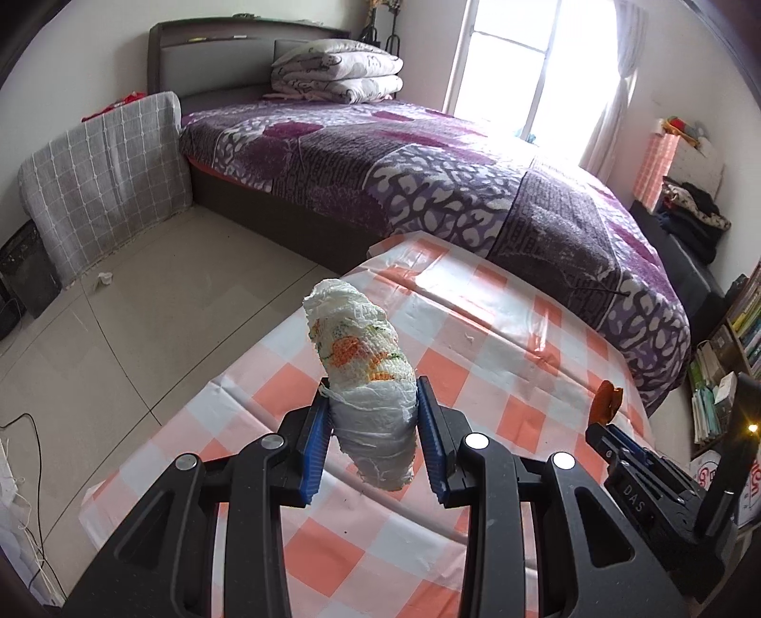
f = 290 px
Please determine how far apart the white tissue located at (374, 391) and the purple cover located at (386, 168) are. Roughly is fine. Tell me briefly. Roughly 22in.
Report the depth value at the purple cover located at (386, 168). Roughly is fine. Tell me briefly. 21in from the camera.
Verify: width of the white tissue located at (374, 391) > 0.8in? yep
